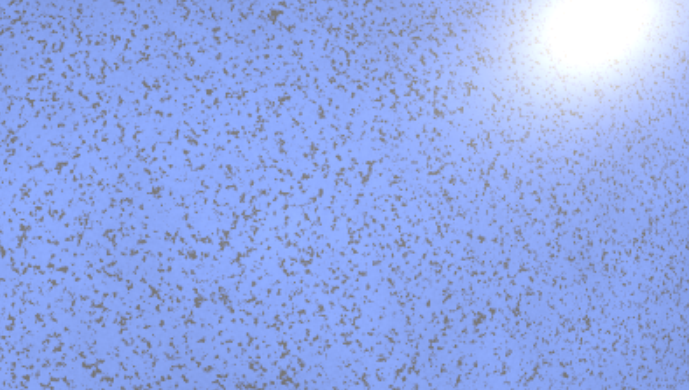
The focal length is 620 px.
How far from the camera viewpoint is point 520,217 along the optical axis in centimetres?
14.2

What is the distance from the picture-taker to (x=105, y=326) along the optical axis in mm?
113

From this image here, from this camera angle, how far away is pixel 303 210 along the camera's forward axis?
0.128 meters

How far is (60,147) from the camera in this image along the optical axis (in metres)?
0.116

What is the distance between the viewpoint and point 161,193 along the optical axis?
120mm

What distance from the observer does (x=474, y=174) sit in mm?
141

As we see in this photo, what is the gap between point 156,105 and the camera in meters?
0.123

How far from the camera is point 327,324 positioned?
4.94 inches

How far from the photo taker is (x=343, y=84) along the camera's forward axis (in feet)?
0.444
